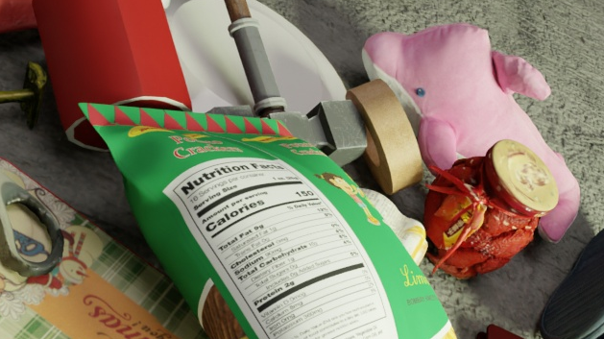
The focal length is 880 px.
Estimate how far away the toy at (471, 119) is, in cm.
82.8
